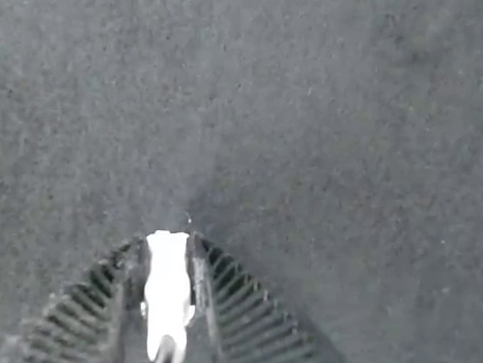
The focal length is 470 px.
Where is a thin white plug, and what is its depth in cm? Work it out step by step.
Position in the image: (167, 294)
Edges: (144, 297), (189, 301)
Size in the image = √((189 - 144)² + (301 - 297)²) = 45 px
Actual size ≈ 1.1 cm
Distance from the camera = focal length · actual size / size in the image = 470 · 1.1 / 45 = 11.5 cm
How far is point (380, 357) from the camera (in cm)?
14.7
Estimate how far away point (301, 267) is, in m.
0.141
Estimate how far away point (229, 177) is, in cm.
13.6
